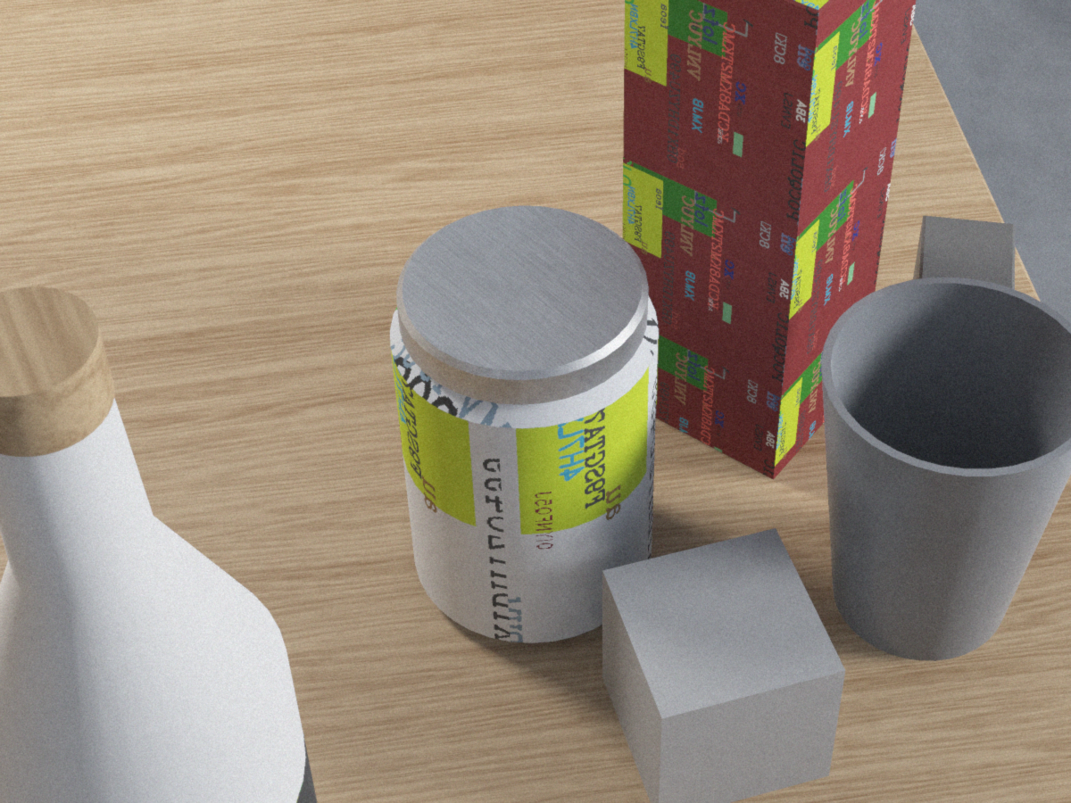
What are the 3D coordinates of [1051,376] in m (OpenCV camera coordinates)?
(0.172, -0.008, 0.645)

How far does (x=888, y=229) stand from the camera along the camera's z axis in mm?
837

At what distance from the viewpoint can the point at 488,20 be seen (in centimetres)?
94.9

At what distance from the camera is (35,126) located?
2.955ft

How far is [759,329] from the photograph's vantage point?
2.268 ft

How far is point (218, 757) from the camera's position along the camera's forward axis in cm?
43.6

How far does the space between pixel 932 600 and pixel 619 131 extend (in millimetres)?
318

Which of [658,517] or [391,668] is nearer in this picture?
[391,668]

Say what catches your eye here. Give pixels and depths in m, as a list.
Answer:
- jar (526, 418): 0.603 m
- cup (948, 407): 0.682 m

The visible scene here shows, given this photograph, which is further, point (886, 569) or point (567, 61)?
point (567, 61)

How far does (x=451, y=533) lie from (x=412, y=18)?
0.379 m

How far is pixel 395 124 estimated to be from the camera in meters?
0.895

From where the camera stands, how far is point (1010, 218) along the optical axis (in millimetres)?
1790

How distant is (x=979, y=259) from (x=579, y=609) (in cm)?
21.2

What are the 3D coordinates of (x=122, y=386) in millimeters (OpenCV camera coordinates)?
(-167, -6, 784)

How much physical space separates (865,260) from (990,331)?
73 mm

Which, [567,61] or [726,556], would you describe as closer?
[726,556]

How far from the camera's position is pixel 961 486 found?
59.5 centimetres
